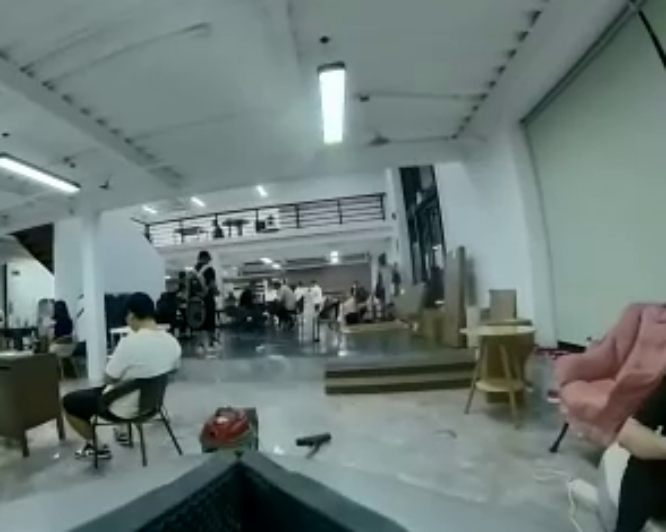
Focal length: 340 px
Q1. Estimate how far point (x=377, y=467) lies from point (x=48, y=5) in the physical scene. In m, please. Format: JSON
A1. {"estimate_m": 3.41}

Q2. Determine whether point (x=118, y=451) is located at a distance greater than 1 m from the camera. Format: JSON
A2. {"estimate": true}

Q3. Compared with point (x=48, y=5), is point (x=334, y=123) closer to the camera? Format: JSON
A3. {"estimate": false}

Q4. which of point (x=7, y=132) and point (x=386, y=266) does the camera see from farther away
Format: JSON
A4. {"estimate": "point (x=386, y=266)"}

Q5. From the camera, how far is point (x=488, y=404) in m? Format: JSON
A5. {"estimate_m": 2.93}

